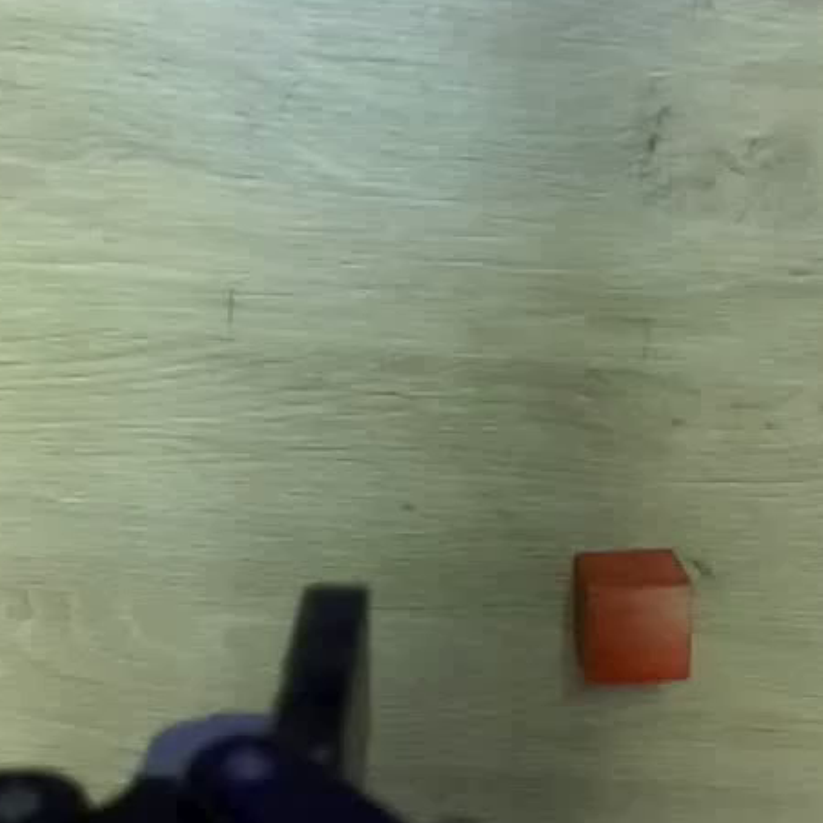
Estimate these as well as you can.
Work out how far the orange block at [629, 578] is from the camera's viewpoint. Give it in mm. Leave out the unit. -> 506
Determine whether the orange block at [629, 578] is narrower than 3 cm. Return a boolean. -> False
